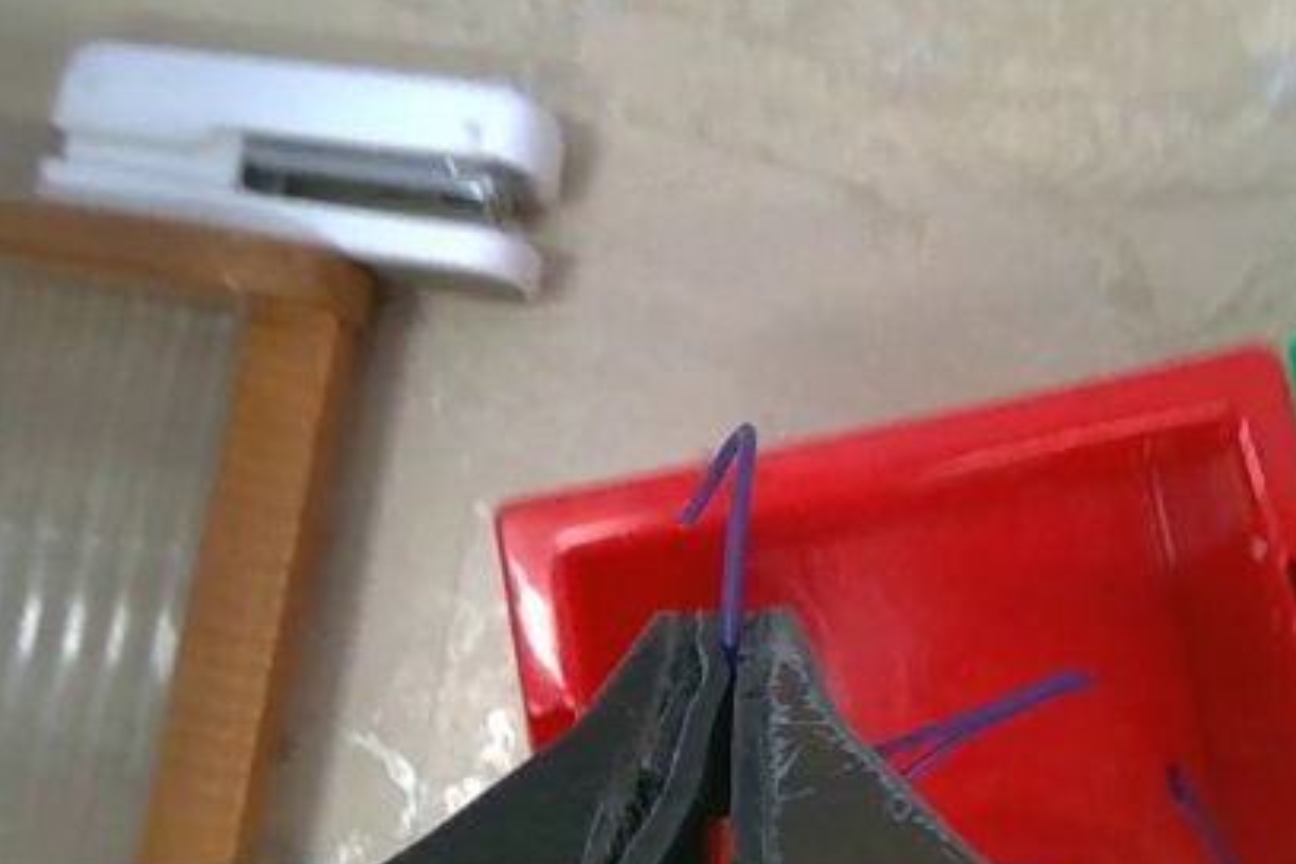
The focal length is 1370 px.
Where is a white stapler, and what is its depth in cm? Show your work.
Location: (366, 160)
Edges: (54, 101), (553, 199)
Size in the image = √((553 - 54)² + (199 - 101)²) = 509 px
Actual size ≈ 10.3 cm
Distance from the camera = focal length · actual size / size in the image = 1370 · 10.3 / 509 = 27.7 cm
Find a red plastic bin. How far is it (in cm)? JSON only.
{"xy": [1059, 532], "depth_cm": 27.2}
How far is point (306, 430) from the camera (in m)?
0.265
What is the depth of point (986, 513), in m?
0.272
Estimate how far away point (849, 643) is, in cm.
27.2
